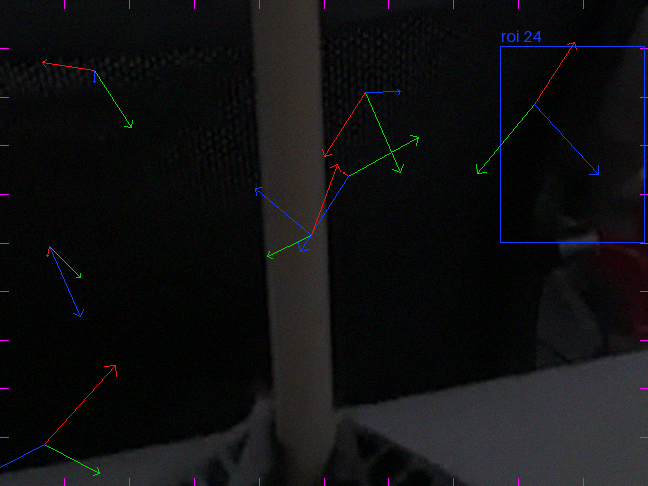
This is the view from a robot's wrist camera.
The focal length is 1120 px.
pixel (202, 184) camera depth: 48.7 cm
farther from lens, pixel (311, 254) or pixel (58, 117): Pixel (58, 117)
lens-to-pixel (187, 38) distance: 41.3 cm
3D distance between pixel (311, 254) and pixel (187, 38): 30.6 cm
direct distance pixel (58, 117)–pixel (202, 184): 7.0 cm
